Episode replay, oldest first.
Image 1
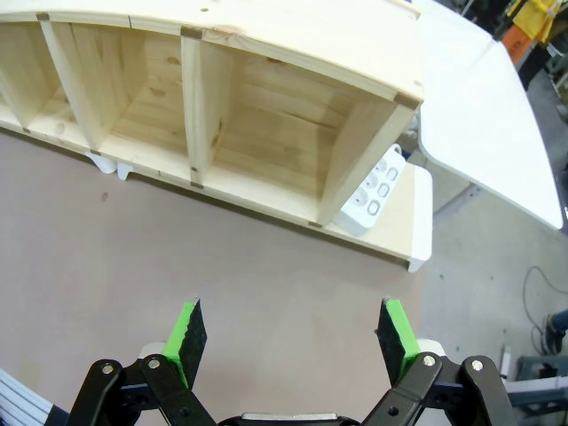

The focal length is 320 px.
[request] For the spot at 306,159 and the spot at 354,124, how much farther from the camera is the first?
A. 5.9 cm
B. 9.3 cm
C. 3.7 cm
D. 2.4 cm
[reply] B.
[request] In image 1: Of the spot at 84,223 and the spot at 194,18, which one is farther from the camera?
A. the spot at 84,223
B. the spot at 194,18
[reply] A.
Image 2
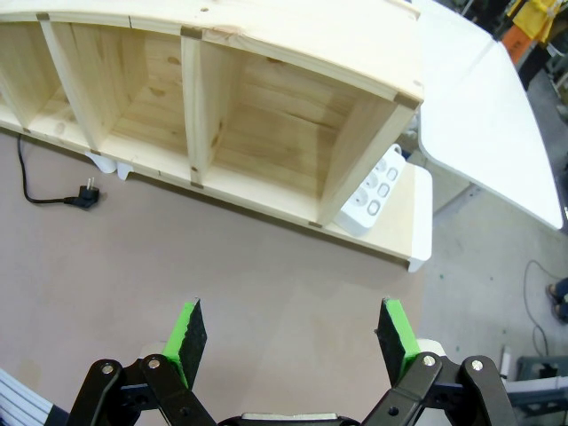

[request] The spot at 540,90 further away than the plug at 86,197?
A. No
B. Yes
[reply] B.
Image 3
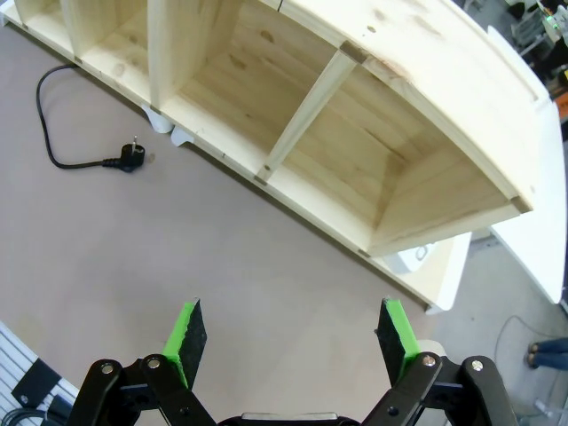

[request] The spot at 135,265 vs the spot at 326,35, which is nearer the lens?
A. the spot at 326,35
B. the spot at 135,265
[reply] A.
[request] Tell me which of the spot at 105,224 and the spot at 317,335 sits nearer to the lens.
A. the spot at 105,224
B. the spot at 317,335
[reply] A.
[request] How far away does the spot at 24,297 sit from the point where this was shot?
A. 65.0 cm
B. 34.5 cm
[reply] B.
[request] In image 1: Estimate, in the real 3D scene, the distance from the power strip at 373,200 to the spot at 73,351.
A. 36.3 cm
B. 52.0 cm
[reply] B.
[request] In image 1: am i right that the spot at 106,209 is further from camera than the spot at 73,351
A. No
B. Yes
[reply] B.
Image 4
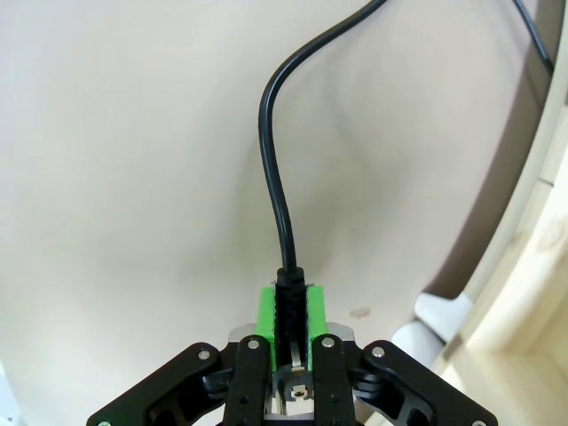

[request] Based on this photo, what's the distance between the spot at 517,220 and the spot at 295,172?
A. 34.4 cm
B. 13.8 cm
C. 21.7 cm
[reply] B.
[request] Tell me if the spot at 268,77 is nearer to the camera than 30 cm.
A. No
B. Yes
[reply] B.
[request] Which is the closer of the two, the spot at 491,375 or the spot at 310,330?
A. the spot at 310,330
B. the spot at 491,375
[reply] A.
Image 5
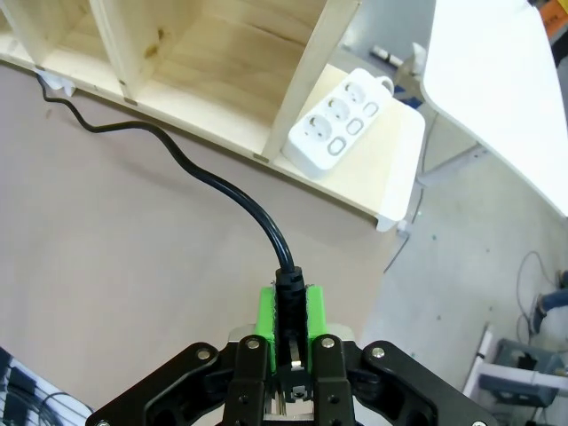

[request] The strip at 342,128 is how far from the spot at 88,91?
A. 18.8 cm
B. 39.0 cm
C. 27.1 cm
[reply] B.
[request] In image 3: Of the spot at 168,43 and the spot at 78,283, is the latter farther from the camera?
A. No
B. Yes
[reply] B.
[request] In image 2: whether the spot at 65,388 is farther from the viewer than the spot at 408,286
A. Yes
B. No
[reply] B.
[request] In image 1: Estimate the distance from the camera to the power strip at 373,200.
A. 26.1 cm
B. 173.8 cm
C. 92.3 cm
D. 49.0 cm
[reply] D.
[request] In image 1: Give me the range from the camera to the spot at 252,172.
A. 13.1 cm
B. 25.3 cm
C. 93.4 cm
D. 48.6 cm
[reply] D.
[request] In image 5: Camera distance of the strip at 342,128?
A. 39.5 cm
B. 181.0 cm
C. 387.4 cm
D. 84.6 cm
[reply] A.
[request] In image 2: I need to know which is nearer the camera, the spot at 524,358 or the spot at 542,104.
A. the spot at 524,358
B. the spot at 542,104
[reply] A.
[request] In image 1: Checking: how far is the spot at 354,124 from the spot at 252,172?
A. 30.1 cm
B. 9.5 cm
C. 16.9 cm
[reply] C.
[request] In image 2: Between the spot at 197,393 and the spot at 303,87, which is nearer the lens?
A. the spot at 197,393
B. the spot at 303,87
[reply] A.
